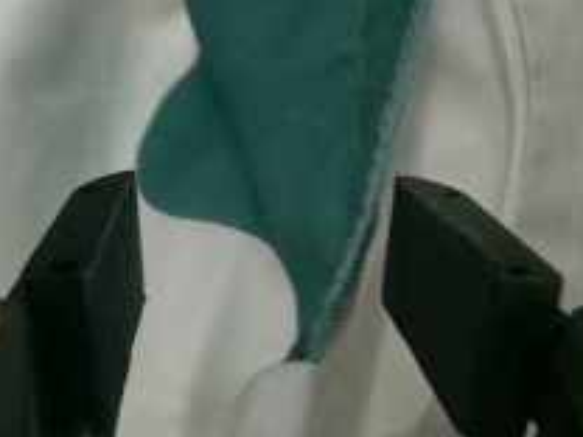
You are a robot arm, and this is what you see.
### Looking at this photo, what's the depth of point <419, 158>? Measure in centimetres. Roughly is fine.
16 cm from the camera.

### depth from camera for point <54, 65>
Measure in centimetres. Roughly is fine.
Somewhere near 19 cm.

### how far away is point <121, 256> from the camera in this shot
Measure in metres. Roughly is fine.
Point <121, 256> sits about 0.10 m away.

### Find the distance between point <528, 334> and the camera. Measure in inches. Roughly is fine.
About 3 in.

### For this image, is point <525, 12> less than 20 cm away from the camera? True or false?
true

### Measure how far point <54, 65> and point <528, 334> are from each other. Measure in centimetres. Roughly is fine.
Around 17 cm, point to point.

